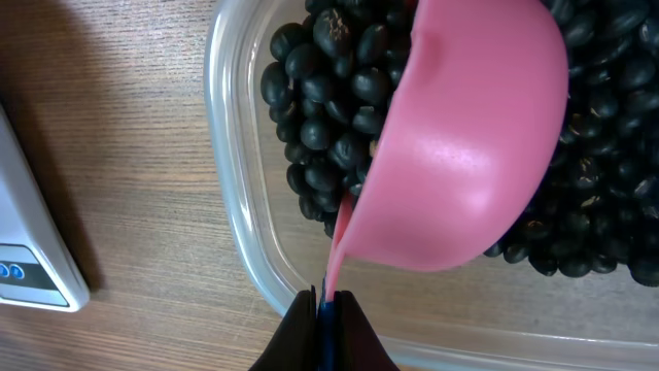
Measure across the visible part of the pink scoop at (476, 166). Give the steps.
True size ≈ 3.9 cm
Edge pixels: (384, 131), (535, 189)
Apparent size = √((535 - 384)² + (189 - 131)²) = 162 px
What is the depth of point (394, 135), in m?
0.076
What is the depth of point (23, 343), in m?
0.301
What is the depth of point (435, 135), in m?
0.074
